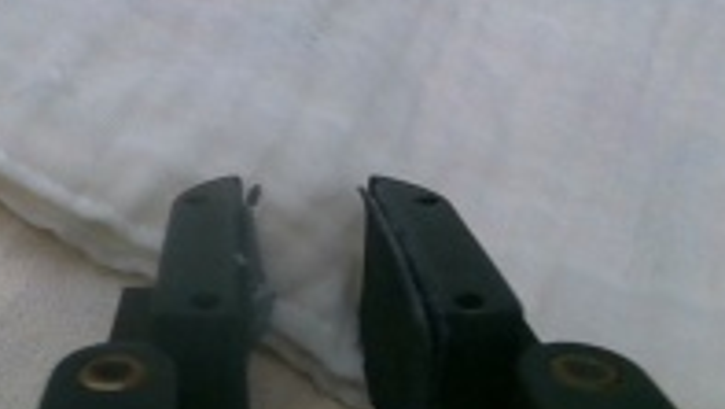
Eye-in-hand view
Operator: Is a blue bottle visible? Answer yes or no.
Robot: No
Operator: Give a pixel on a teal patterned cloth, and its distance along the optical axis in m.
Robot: Not found
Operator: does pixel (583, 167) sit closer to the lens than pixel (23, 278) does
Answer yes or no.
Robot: No
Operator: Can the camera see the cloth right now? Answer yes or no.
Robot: Yes
